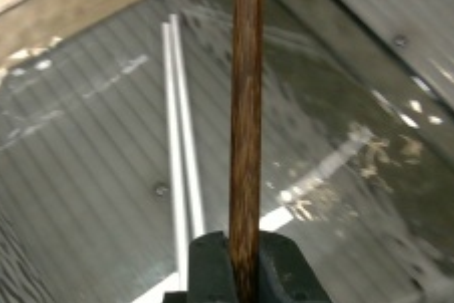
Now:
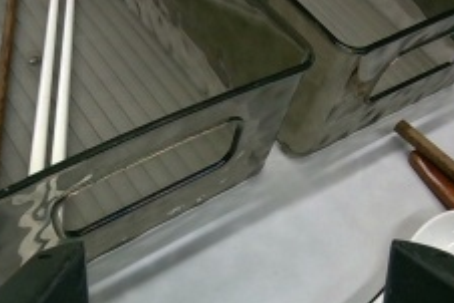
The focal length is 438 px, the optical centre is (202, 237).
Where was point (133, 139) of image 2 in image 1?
out of view
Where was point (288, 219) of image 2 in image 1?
out of view
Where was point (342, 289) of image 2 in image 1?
out of view
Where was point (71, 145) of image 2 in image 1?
hidden
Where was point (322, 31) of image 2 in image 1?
out of view
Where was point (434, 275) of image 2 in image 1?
on the gripper
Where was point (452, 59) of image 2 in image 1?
out of view
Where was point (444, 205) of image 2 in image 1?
out of view
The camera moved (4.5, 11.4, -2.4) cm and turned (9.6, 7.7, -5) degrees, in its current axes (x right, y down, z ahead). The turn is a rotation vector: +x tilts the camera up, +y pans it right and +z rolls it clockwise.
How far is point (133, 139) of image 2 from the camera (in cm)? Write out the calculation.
In image 1: out of view, so can't triangulate
Estimated depth ~ 14.6 cm
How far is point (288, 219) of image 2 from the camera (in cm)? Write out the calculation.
In image 1: out of view, so can't triangulate
Estimated depth ~ 23.0 cm
